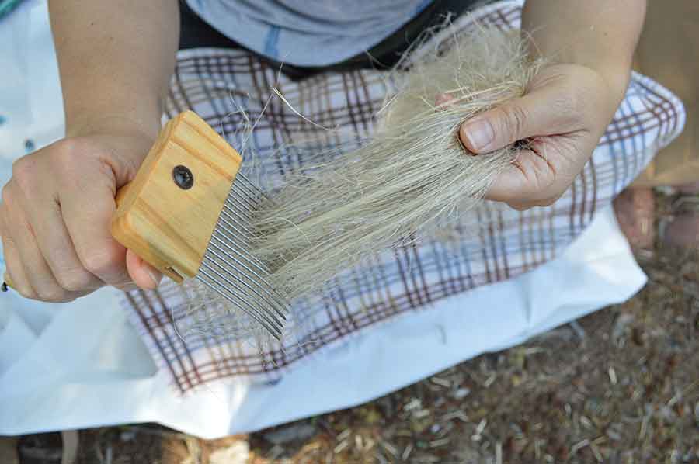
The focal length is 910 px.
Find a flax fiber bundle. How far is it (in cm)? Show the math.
Position in the image: (384, 177)
Edge pixels: (206, 335), (523, 43)
Apparent size = sqrt((523 - 206)**2 + (335 - 43)**2) = 431 px
Real size ~ 26.5 cm
Depth = focal length * real size / apparent size = 910 * 26.5 / 431 = 56.0 cm
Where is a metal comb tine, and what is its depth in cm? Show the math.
Position in the image: (243, 289)
Edge pixels: (205, 260), (283, 322)
Apparent size = sqrt((283 - 205)**2 + (322 - 260)**2) = 100 px
Real size ~ 5.8 cm
Depth = focal length * real size / apparent size = 910 * 5.8 / 100 = 52.8 cm
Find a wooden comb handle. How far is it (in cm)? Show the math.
Position in the image: (176, 196)
Edge pixels: (151, 264), (204, 122)
Apparent size = sqrt((204 - 151)**2 + (264 - 122)**2) = 152 px
Real size ~ 8.1 cm
Depth = focal length * real size / apparent size = 910 * 8.1 / 152 = 48.5 cm
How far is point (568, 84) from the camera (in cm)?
56.8
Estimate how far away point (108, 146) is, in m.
0.525
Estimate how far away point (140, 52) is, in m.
0.580
